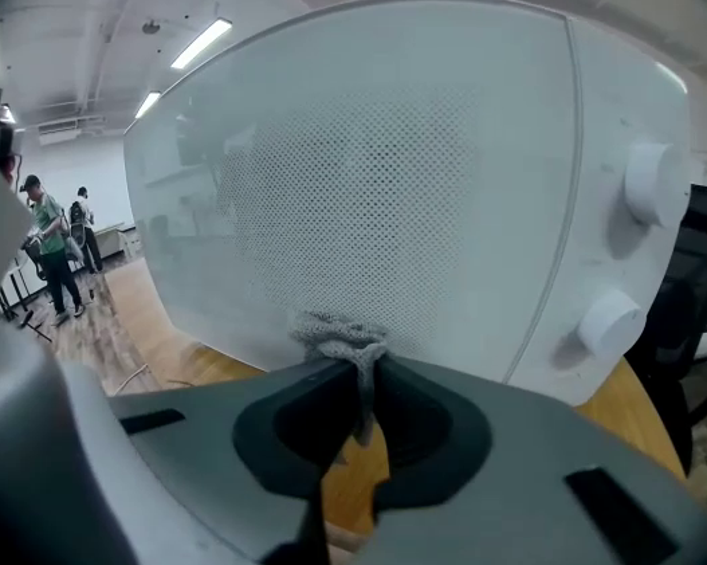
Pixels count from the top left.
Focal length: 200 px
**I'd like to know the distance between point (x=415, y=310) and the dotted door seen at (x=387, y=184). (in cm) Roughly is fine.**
About 7 cm.

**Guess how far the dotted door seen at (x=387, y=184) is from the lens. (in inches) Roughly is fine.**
About 4 in.

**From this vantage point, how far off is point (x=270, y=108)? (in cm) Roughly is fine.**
About 9 cm.

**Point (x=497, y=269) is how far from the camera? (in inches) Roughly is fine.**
About 3 in.

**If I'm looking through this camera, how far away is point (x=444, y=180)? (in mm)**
About 83 mm.

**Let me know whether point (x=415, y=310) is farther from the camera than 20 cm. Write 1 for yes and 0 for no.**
0

